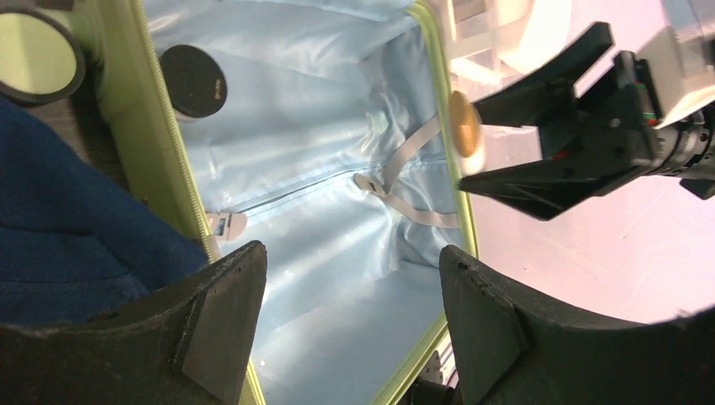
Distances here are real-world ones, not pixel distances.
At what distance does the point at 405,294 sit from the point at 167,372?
1.640 feet

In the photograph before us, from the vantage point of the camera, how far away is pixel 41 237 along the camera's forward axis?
0.168 metres

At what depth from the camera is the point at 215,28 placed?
1.105 feet

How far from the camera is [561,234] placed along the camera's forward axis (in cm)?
71.1

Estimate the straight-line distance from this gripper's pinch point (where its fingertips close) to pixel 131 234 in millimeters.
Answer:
117

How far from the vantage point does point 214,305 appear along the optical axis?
0.307ft

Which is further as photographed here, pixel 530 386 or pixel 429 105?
pixel 429 105

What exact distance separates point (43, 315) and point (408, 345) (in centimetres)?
36.2

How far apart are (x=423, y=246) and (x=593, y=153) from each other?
1.190 feet

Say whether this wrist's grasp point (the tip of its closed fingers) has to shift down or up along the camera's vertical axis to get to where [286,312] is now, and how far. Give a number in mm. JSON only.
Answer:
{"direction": "down", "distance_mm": 100}

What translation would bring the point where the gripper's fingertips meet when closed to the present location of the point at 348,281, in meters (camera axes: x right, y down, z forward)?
(-0.009, 0.084, 0.336)

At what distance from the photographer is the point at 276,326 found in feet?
1.270

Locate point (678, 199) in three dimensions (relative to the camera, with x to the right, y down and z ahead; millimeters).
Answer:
(532, -9, 596)

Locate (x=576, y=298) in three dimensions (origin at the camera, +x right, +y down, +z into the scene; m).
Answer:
(0.440, 0.187, 0.725)

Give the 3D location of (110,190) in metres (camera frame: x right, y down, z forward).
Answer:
(-0.121, -0.007, 0.177)

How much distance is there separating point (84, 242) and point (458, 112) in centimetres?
24.1

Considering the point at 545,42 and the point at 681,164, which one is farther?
the point at 545,42

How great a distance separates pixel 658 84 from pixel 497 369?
0.770 ft

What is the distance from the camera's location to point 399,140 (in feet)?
1.821

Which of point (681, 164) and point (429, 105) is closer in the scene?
point (681, 164)

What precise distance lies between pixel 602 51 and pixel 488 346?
25.1 cm

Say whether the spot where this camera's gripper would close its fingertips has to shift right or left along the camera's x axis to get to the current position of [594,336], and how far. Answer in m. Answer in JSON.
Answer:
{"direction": "right", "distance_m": 0.036}

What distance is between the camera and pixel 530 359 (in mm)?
70

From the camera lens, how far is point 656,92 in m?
0.225

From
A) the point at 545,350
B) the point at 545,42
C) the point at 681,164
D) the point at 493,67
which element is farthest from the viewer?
the point at 545,42

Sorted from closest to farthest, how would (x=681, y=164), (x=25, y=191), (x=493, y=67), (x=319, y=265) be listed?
(x=25, y=191), (x=681, y=164), (x=319, y=265), (x=493, y=67)

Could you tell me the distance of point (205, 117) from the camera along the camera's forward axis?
13.44 inches
